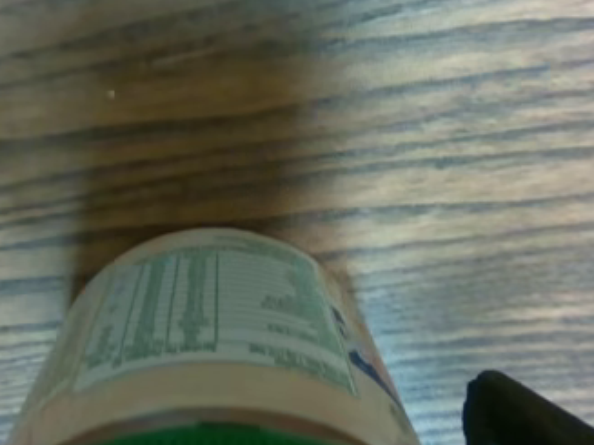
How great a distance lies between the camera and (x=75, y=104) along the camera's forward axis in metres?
0.110

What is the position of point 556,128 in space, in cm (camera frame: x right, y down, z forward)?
(5.2, -1.9, 12.5)

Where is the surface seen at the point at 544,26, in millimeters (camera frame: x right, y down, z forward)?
(47, -38, 117)

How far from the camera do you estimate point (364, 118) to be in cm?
11.9

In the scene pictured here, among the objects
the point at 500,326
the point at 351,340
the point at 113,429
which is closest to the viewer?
the point at 113,429

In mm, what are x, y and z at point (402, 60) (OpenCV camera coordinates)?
(20, -32, 116)

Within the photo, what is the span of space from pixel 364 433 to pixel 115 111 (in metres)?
0.073

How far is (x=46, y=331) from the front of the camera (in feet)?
0.415

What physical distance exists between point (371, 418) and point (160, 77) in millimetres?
71

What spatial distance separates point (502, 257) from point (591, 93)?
0.124 ft

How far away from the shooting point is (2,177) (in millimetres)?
113

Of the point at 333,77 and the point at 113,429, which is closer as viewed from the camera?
the point at 113,429

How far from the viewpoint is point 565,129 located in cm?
12.5

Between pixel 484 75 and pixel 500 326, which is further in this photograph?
pixel 500 326

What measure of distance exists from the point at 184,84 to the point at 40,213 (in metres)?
0.040

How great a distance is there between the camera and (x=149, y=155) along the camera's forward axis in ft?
0.379

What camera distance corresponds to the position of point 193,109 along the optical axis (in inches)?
4.47

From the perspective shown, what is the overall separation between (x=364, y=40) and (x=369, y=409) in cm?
6.7

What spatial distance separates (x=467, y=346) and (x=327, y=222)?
4.5cm

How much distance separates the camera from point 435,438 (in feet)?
0.492

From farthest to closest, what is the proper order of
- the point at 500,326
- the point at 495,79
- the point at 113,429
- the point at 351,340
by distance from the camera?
1. the point at 500,326
2. the point at 495,79
3. the point at 351,340
4. the point at 113,429

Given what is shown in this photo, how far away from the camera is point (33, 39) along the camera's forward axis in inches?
4.10

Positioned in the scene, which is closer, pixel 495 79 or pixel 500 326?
pixel 495 79
